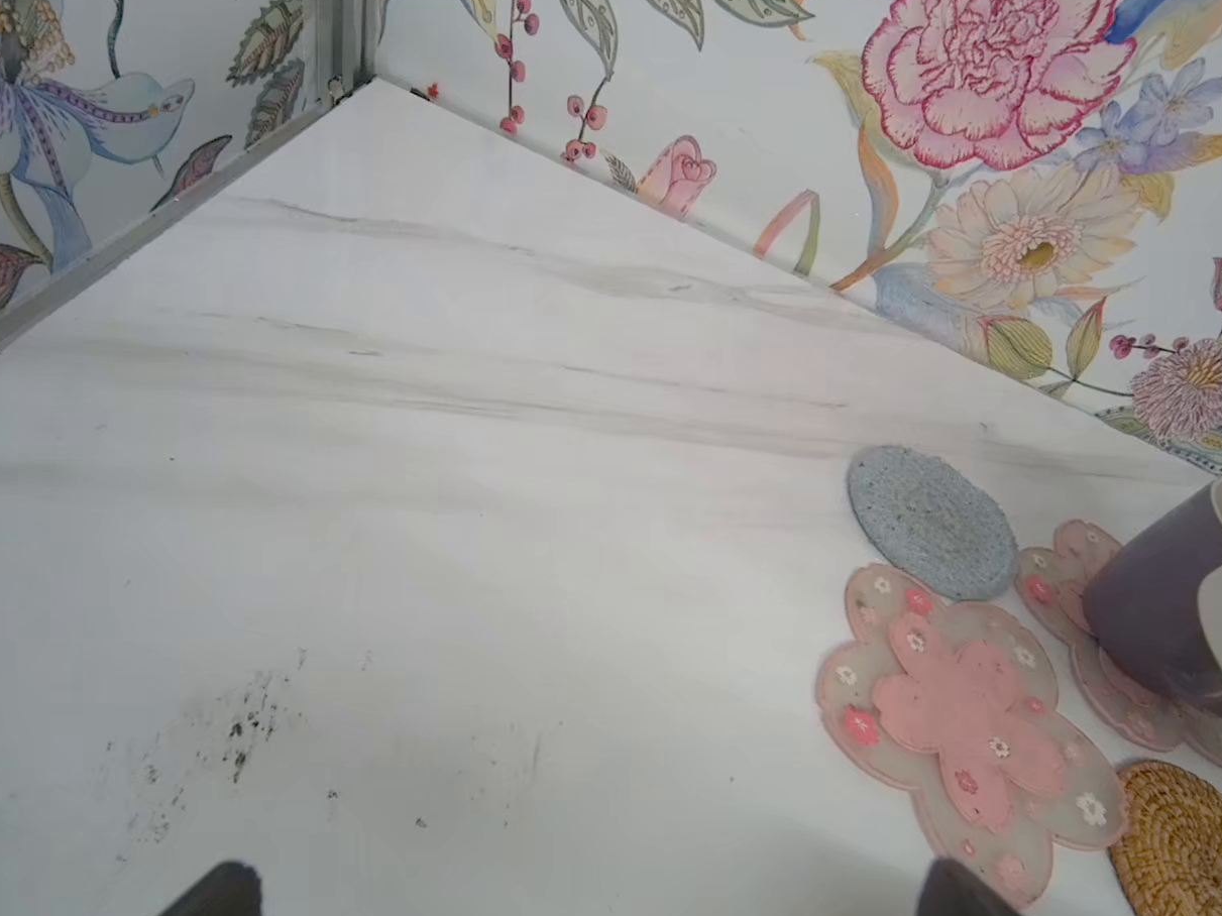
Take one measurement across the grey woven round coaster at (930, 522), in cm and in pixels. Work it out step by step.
Actual size ≈ 11.1 cm
Edges: (848, 466), (1013, 576)
Size in pixels = sqrt((1013 - 848)^2 + (576 - 466)^2) = 198 px
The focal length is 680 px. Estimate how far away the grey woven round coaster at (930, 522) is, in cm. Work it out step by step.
Distance = focal length * actual size / size in pixels = 680 * 11.1 / 198 = 38.1 cm
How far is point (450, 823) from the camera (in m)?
0.238
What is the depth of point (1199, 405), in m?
0.568
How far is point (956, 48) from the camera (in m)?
0.458
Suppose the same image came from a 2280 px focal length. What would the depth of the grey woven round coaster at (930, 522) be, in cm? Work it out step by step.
Distance = focal length * actual size / size in pixels = 2280 * 11.1 / 198 = 127.8 cm
